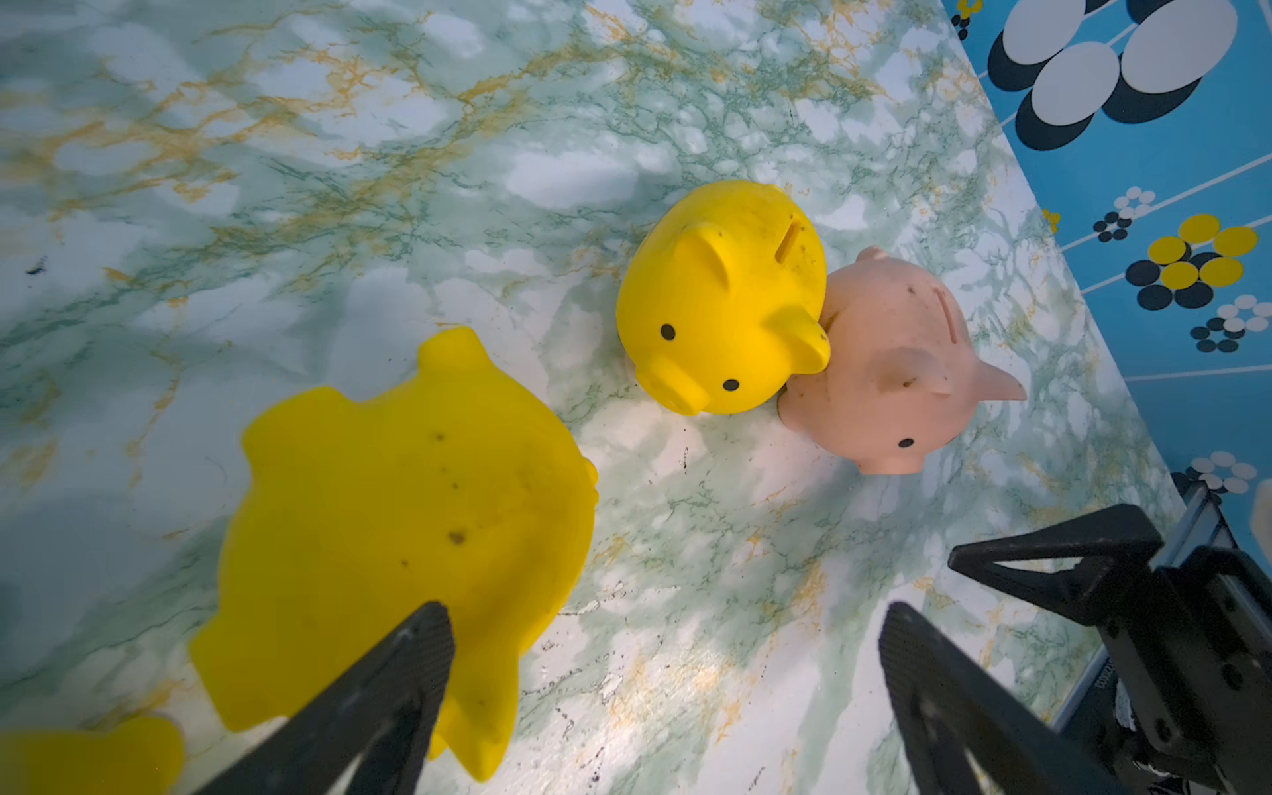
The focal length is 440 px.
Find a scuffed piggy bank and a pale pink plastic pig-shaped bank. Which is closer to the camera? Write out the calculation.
Scuffed piggy bank: at (722, 293), depth ≈ 18.5 cm
Pale pink plastic pig-shaped bank: at (885, 407), depth ≈ 22.5 cm
Depths: 18.5 < 22.5
Closer to the camera: scuffed piggy bank
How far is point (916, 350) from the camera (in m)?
0.221
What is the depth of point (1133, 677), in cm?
20.3
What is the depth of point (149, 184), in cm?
19.2
